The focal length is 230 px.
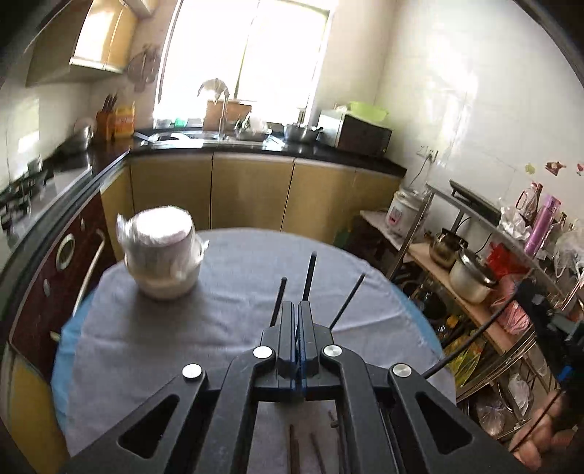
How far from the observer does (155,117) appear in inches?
43.99

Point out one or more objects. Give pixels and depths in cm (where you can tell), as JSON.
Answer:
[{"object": "thin dark chopstick", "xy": [309, 275]}, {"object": "worktop", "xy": [153, 335], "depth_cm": 34.9}, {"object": "plastic cover", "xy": [161, 255], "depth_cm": 35.5}]

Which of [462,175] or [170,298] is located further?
[462,175]

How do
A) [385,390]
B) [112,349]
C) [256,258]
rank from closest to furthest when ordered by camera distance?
[385,390] → [112,349] → [256,258]

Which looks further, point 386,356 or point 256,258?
point 256,258

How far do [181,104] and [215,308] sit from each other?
1.496 meters

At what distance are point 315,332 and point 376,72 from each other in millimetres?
2151

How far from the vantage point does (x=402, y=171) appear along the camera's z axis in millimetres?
1395

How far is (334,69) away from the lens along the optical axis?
1297 millimetres

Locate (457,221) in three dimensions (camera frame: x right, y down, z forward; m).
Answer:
(0.940, -0.163, 1.006)

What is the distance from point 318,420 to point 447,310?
3.360 ft

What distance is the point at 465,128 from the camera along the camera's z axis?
87.9 centimetres

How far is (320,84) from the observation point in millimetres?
1360

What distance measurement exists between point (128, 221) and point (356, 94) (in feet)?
6.074

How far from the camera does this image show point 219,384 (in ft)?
0.218

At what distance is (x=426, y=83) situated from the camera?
1.038m

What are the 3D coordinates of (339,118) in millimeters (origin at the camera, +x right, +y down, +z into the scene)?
(311, -852, 1248)

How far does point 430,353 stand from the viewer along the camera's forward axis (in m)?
0.422
